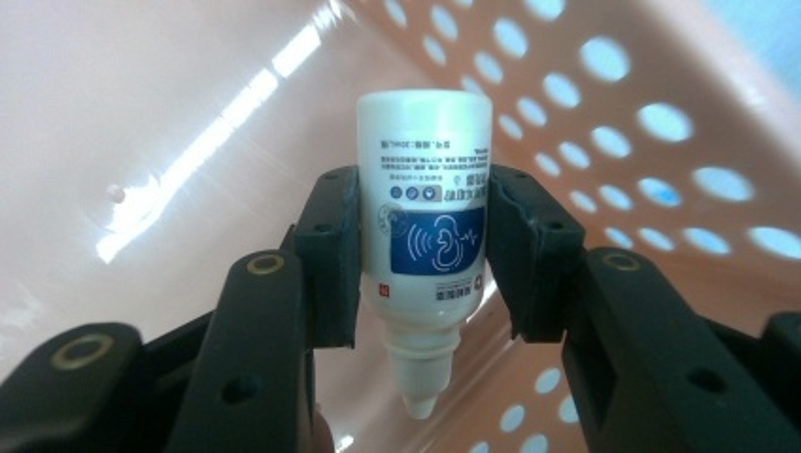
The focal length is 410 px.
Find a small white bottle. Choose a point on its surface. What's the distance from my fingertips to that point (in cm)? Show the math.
Where the fingertips would meet: pixel (419, 209), depth ≈ 10.8 cm
Small white bottle: pixel (424, 127), depth ≈ 8.3 cm
Ahead = object depth − fingertip depth = 8.3 − 10.8 = -2.5 cm
Right of the fingertips ≈ 0.0 cm
Down from the fingertips ≈ -1.5 cm
Total distance = √(ahead² + right² + down²) = √((-2.5)² + 0.0² + (-1.5)²) = 2.9 cm
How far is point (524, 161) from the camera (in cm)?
12.6
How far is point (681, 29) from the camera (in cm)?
5.6
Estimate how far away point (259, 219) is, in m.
0.13
